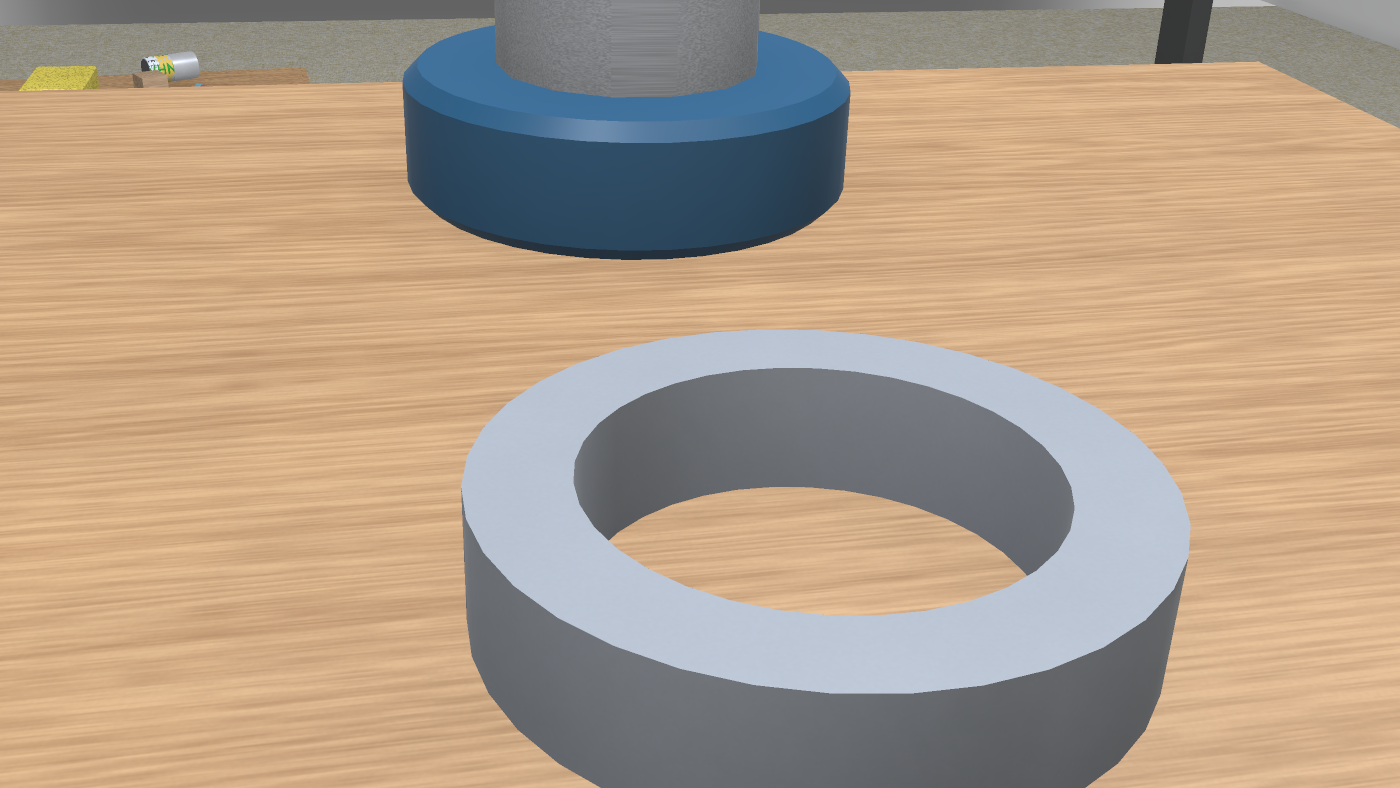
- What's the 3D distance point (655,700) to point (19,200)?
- roughly 28.6 cm
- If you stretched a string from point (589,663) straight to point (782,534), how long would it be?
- roughly 7.4 cm
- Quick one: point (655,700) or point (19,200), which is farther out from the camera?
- point (19,200)
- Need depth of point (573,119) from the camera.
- roughly 36.4 cm
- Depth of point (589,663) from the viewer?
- roughly 19.8 cm
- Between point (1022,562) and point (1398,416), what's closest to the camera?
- point (1022,562)
